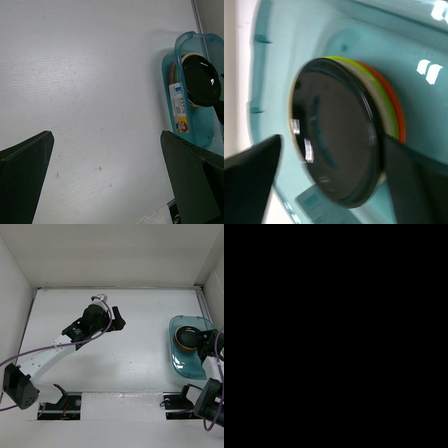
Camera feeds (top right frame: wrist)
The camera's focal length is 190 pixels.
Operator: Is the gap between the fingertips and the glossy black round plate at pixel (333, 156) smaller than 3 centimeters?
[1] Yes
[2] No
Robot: [2] No
